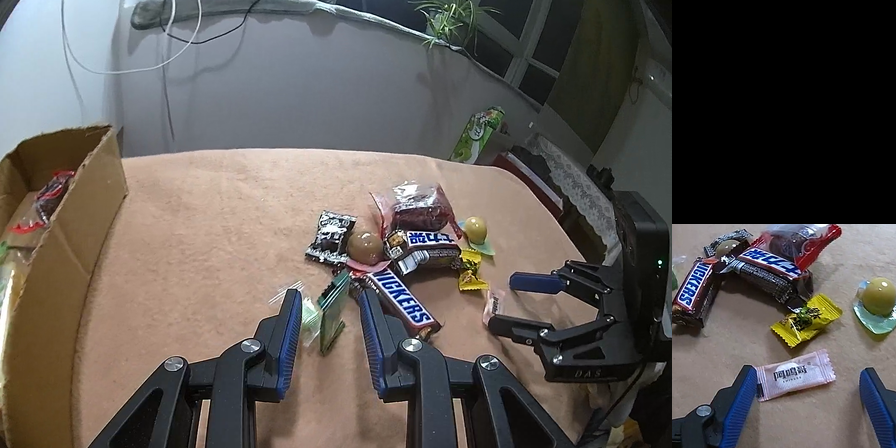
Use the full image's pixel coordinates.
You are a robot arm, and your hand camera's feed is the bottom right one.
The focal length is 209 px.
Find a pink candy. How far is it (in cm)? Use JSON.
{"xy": [795, 375], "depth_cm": 12.2}
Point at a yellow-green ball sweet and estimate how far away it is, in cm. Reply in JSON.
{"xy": [879, 296], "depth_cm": 14.3}
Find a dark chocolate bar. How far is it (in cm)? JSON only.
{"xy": [771, 270], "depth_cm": 14.6}
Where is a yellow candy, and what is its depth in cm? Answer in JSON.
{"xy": [806, 320], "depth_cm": 13.8}
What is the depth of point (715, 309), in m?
0.155
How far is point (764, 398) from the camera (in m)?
0.118
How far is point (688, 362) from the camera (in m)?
0.129
